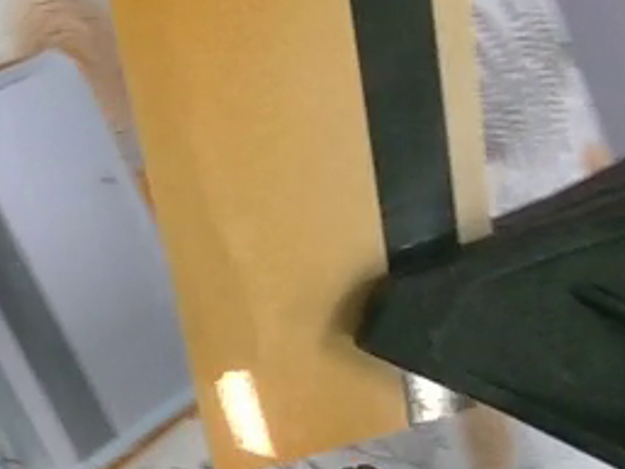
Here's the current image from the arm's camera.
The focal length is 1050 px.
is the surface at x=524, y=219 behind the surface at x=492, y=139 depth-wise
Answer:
No.
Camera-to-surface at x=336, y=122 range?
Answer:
16.1 centimetres.
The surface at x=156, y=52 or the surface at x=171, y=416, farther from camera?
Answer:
The surface at x=171, y=416.
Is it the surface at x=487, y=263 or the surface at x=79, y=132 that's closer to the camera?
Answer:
The surface at x=487, y=263.
